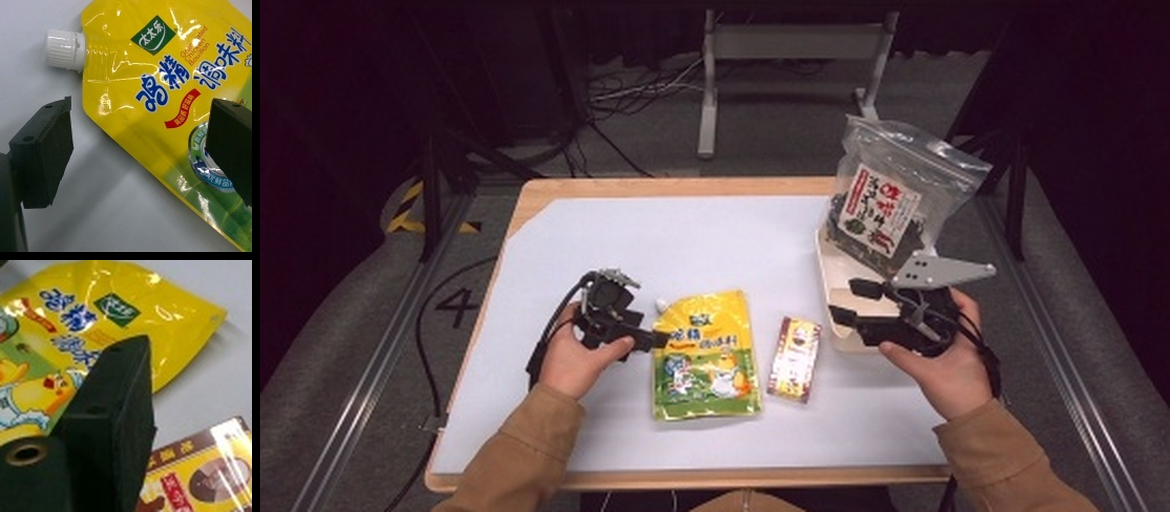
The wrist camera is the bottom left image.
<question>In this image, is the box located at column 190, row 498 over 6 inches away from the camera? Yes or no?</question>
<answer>yes</answer>
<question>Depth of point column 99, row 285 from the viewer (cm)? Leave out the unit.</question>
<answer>34.6</answer>
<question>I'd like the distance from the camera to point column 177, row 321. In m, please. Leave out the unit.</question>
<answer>0.314</answer>
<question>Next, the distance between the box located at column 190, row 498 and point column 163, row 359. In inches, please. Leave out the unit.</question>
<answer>4.0</answer>
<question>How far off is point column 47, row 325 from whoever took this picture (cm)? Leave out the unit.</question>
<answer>32.9</answer>
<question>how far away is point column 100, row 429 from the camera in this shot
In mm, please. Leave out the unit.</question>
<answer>72</answer>
